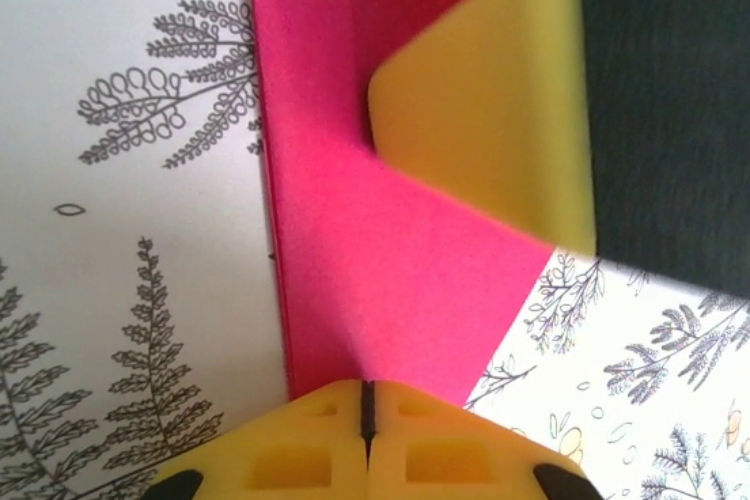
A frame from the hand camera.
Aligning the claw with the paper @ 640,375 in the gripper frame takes 3.1 in right and 1.4 in down.
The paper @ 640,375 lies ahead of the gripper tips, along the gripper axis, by 1.8 in.
